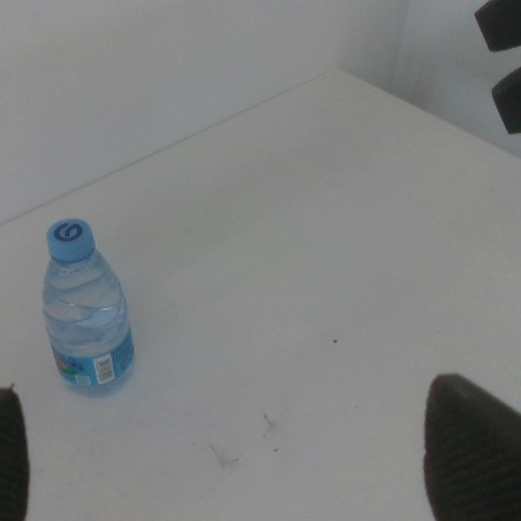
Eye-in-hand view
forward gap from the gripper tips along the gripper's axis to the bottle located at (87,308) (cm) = 33
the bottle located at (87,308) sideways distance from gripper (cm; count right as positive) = -9
